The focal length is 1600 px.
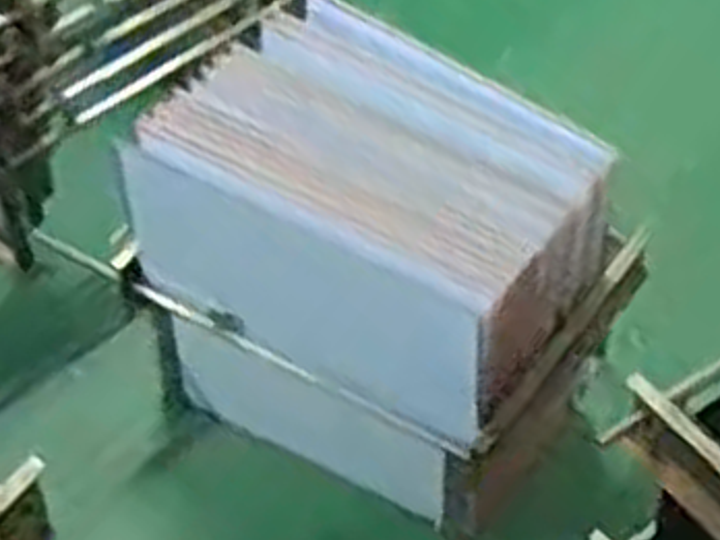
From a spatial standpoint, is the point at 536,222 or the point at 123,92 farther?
the point at 123,92

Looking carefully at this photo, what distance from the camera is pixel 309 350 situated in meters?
1.81

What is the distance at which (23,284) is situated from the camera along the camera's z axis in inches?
87.17

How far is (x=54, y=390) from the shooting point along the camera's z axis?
2.13 m

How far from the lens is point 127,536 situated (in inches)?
75.19

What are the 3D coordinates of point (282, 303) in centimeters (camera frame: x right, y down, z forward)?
(-8.6, 3.7, 179.8)

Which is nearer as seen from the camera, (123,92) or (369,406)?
(369,406)

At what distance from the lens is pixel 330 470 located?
1868mm

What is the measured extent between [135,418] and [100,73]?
0.46 meters

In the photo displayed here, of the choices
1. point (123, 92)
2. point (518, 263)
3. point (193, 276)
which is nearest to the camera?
point (518, 263)

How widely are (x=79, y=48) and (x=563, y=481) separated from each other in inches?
33.06

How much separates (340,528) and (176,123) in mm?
504

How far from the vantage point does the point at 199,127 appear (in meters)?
1.82

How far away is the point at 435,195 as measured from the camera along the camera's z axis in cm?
172.0

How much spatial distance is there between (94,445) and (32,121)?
0.44m

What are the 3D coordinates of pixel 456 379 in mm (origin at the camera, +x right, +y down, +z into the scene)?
(103, 118, 1711)

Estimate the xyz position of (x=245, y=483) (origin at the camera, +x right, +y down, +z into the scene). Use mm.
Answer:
(-138, 256, 1929)

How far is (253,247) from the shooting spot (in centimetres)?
178.2

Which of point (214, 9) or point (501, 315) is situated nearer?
point (501, 315)

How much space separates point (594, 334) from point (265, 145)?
0.44m

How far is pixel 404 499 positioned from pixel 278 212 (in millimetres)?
377

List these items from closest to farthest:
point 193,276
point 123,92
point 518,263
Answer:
point 518,263
point 193,276
point 123,92

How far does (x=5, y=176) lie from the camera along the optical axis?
216.8 cm
